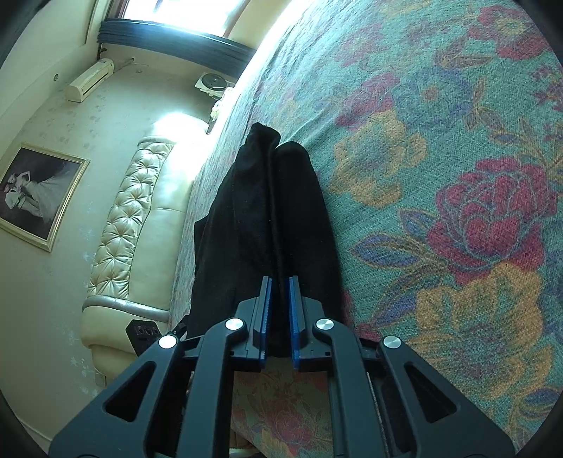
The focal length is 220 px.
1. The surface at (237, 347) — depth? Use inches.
2.8 in.
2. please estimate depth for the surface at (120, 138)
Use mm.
1539 mm.
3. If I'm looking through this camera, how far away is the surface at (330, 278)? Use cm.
12.4 cm.
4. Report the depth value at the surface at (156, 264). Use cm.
108.9 cm.
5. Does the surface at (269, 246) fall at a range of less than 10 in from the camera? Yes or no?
Yes.
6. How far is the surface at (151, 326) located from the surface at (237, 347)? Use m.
0.455 m.
